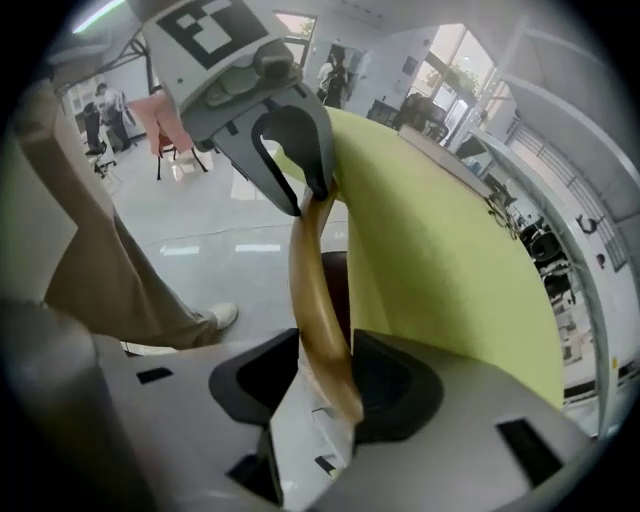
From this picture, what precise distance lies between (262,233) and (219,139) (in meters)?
1.021

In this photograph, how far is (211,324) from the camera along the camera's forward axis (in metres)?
0.537

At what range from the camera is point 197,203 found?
1028 millimetres

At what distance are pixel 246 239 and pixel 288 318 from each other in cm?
59.9

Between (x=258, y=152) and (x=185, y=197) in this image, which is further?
(x=185, y=197)

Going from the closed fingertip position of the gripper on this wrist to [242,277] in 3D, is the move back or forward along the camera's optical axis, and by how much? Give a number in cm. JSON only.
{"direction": "forward", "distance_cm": 72.6}

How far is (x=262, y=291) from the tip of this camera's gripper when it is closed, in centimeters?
80.2

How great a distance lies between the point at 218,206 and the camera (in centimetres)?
106.7

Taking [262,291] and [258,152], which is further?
[262,291]

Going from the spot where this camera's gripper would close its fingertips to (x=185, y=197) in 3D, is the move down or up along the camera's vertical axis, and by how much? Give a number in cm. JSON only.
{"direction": "up", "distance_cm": 57.7}

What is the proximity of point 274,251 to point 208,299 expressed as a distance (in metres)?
0.496

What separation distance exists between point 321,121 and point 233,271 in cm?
92.2

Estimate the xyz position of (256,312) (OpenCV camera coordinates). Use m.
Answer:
(-0.355, 0.302, 0.748)

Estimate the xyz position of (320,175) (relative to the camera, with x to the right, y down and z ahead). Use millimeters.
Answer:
(-2, -83, 144)

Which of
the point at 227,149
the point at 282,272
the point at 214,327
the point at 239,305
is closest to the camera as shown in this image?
the point at 227,149

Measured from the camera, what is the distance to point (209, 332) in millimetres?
530

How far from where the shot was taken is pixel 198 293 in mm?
707

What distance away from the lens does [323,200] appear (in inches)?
6.58

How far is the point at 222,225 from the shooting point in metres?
0.982

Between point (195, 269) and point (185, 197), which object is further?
point (185, 197)

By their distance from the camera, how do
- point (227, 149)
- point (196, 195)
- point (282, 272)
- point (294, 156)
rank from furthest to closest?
1. point (196, 195)
2. point (282, 272)
3. point (294, 156)
4. point (227, 149)

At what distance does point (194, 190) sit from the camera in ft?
3.594

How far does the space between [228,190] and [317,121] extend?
57.46 inches

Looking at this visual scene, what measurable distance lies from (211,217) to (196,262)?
1.308 ft

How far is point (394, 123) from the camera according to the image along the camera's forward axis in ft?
9.267

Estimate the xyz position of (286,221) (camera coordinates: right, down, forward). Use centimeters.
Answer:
(-28.2, -27.1, 114.7)

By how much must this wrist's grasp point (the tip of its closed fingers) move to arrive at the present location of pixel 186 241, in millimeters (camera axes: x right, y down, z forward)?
(-936, -155, 734)
